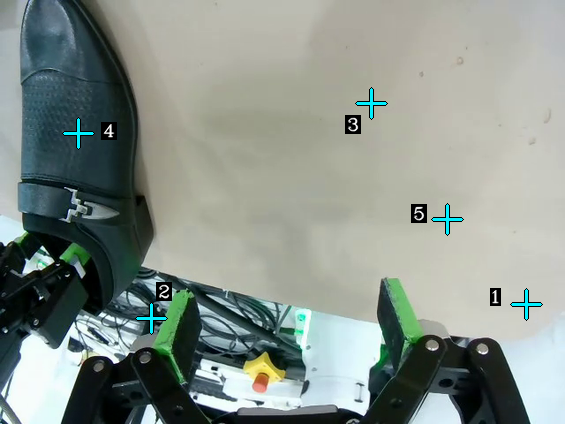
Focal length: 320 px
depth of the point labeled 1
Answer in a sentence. In camera coordinates, the point labeled 1 has a depth of 0.289 meters.
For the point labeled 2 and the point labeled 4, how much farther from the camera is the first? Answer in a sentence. The difference in camera distance, the point labeled 2 minus the point labeled 4, is 0.479 meters.
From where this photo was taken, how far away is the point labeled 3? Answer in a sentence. In camera coordinates, the point labeled 3 has a depth of 0.185 meters.
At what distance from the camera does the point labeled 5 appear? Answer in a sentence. The camera sees the point labeled 5 at a depth of 0.234 meters.
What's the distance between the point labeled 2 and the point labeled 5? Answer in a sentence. The segment joining the point labeled 2 and the point labeled 5 has a length of 0.650 meters.
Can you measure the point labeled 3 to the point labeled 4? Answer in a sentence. The actual distance between the point labeled 3 and the point labeled 4 is close to 0.199 meters.
